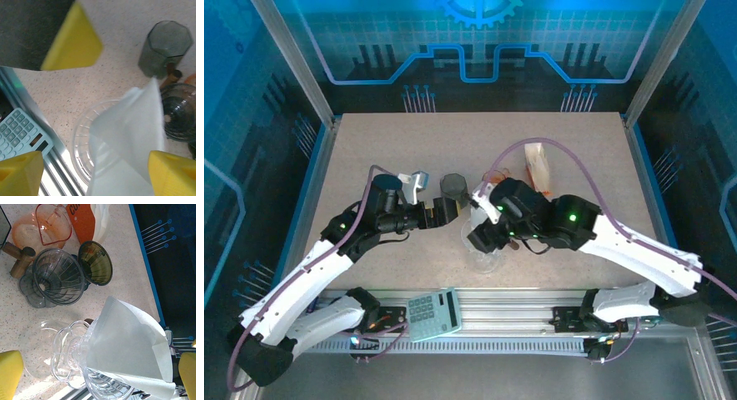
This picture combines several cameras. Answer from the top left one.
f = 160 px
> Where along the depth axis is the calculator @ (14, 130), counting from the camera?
35.6 centimetres
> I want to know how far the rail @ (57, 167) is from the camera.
34.8 centimetres
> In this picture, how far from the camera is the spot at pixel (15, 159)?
7.8 centimetres
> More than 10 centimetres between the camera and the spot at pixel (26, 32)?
no
